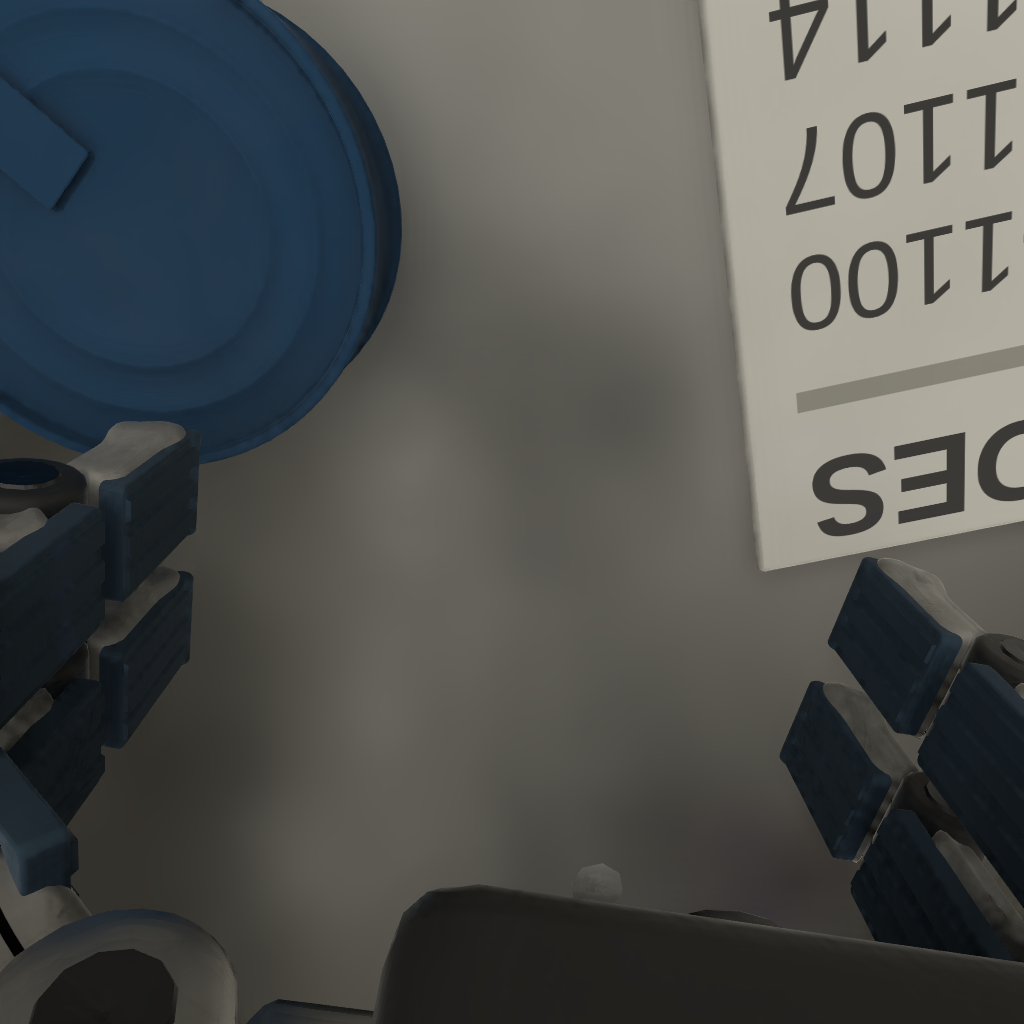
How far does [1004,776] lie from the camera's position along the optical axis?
0.336 feet

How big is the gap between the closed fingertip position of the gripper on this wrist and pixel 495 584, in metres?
0.084

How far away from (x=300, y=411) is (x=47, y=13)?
81 millimetres

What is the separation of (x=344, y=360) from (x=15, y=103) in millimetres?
73

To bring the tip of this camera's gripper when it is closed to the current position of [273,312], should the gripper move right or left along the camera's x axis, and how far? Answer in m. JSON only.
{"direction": "left", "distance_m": 0.050}

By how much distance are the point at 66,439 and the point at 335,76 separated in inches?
3.76

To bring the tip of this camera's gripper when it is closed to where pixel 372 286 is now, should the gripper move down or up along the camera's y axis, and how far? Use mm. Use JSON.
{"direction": "up", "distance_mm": 63}

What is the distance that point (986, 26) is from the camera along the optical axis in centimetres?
17.3

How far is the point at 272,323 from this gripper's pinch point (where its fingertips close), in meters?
0.077

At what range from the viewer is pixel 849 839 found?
13.5cm

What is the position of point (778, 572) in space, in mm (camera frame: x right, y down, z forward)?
(79, 18, 232)

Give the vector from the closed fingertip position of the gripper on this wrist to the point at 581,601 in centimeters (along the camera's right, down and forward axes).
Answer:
(2.0, 0.9, 8.6)

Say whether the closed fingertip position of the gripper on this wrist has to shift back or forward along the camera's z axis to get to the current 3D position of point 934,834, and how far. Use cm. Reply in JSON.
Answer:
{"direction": "back", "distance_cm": 2.8}

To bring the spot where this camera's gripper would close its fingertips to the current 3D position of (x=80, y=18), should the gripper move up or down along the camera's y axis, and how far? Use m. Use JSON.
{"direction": "up", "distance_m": 0.106}

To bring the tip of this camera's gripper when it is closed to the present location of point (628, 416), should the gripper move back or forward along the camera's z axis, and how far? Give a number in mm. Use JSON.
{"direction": "forward", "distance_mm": 64}

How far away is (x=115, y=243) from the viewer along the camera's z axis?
155mm

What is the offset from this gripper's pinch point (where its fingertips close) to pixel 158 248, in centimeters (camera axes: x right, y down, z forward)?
(-7.1, -7.0, 0.6)

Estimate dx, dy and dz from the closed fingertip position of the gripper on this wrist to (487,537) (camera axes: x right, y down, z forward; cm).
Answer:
(-0.8, -1.1, 7.8)

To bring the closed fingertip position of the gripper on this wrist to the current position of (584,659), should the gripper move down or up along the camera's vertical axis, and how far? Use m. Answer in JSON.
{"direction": "down", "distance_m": 0.028}

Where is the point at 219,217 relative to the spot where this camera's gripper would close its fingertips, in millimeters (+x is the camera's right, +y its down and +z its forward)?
(-58, -76, 4)
